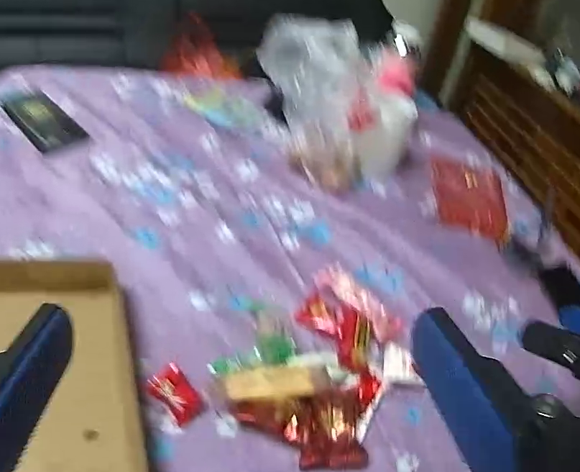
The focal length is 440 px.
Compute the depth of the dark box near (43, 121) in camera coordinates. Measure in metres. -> 0.518 metres.
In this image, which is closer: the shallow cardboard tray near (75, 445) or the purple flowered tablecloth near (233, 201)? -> The shallow cardboard tray.
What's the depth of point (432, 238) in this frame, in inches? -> 21.6 inches.
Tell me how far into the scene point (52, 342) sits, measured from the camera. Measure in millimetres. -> 92 millimetres.
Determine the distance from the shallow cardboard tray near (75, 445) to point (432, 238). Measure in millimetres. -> 461 millimetres.
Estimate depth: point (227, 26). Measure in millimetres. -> 1411 millimetres.
